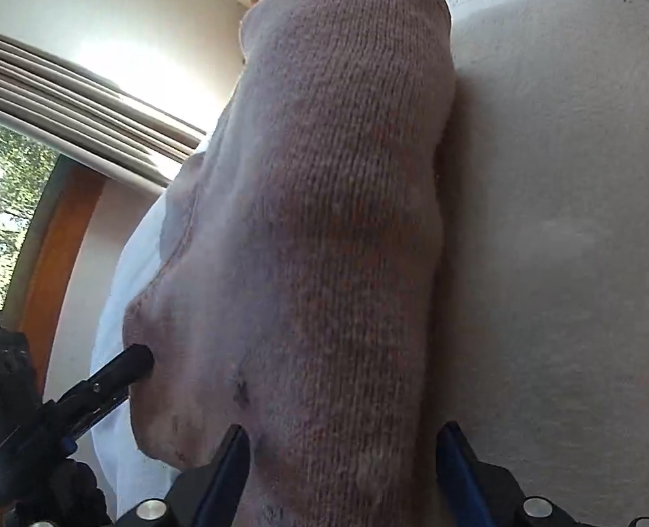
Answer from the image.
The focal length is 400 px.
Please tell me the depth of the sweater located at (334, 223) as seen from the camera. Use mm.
Roughly 108 mm from the viewpoint.
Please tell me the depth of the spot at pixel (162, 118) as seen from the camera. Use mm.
Roughly 1350 mm from the viewpoint.
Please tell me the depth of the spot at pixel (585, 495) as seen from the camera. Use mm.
Roughly 69 mm from the viewpoint.
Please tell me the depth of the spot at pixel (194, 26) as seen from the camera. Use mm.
Roughly 1667 mm from the viewpoint.
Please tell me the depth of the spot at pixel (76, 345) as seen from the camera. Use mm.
Roughly 1192 mm from the viewpoint.
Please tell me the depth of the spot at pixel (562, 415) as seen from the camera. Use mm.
Roughly 82 mm from the viewpoint.
